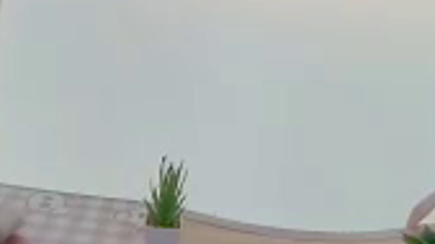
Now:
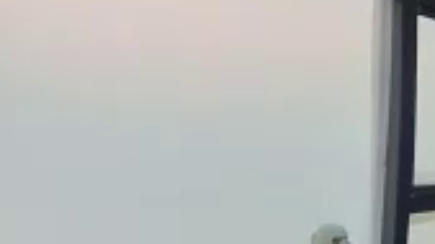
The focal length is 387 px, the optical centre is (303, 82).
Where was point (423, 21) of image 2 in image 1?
out of view
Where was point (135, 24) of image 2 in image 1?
out of view
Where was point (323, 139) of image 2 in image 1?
out of view
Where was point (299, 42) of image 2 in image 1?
out of view
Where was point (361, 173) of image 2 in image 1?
out of view
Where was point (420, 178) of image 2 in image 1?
out of view
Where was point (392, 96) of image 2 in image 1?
out of view
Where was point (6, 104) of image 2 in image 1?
out of view
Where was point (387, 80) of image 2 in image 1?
out of view
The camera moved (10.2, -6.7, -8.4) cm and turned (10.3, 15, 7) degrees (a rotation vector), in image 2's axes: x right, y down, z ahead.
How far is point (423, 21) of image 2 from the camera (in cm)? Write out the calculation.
In image 1: out of view, so can't triangulate
Estimated depth ≈ 157.9 cm
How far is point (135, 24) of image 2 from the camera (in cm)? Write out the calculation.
In image 1: out of view, so can't triangulate
Estimated depth ≈ 104.9 cm
